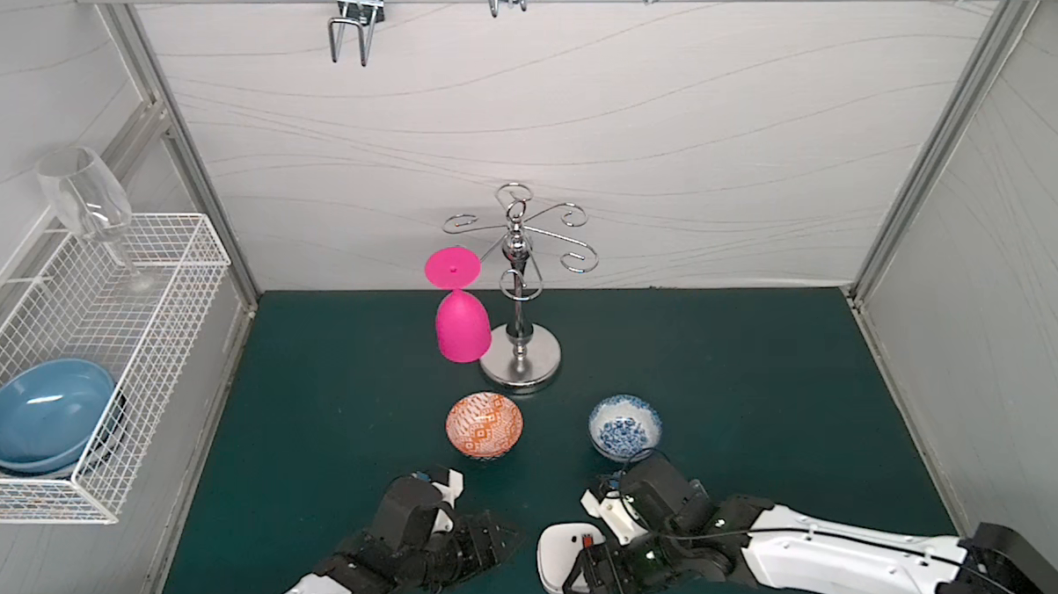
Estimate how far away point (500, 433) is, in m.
1.02
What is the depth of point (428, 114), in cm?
98.2
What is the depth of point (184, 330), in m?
0.72
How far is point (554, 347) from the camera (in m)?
1.12
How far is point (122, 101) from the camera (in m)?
0.88
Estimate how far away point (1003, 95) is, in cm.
91.4
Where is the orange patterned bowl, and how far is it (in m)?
(486, 424), 1.023 m
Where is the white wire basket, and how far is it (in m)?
(51, 393), 0.626 m
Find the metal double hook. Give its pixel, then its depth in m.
(361, 3), 0.795 m
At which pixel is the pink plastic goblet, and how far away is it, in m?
(463, 322), 0.924 m
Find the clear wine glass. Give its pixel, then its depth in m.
(95, 208), 0.708 m
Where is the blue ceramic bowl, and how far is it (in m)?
(39, 415), 0.626 m
